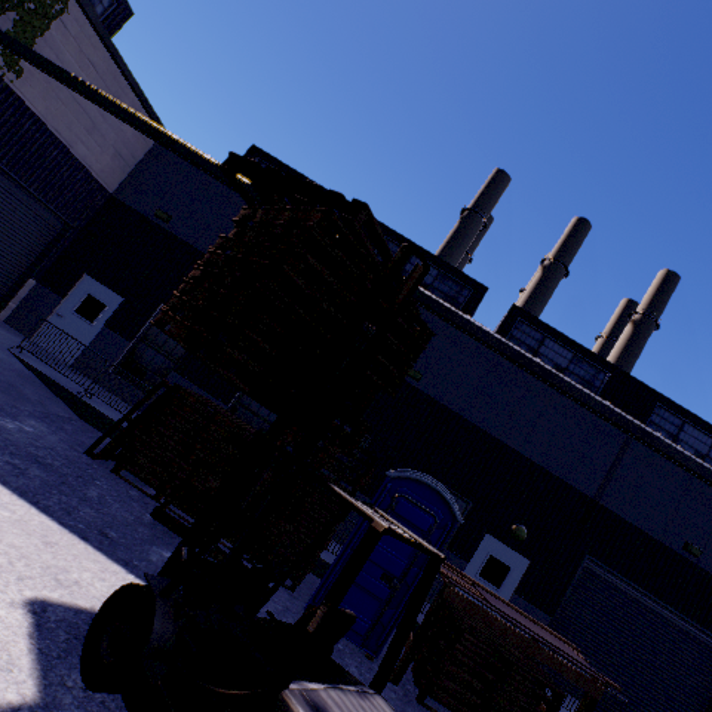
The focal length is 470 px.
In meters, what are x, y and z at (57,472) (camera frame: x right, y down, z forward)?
(-4.37, 1.78, 7.40)

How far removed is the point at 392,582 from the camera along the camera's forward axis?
7.52m

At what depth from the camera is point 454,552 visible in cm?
1274

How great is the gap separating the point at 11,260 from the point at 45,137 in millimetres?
3598

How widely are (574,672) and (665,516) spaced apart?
826 cm

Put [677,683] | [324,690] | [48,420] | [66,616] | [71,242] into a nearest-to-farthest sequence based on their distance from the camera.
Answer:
[324,690], [66,616], [48,420], [677,683], [71,242]

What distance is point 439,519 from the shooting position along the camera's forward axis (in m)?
7.79

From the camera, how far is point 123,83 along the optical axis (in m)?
14.7

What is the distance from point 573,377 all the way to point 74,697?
56.1 ft

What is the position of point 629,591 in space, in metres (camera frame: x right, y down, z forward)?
(7.95, 6.82, 12.40)

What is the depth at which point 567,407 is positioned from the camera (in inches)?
537

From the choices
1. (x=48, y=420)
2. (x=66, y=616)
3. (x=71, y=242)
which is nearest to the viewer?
(x=66, y=616)

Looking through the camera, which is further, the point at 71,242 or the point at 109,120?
the point at 71,242

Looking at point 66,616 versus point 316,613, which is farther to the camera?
point 66,616

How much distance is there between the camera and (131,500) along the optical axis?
805 cm

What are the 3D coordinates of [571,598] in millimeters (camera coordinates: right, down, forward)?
(6219, 6976, 12433)

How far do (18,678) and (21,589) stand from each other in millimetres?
1135

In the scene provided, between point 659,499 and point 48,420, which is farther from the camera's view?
point 659,499

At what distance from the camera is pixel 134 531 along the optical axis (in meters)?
6.87

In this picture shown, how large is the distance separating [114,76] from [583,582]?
1917 centimetres

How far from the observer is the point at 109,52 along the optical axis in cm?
1388

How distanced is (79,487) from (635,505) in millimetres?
13624

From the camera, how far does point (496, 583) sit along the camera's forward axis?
12.6 m
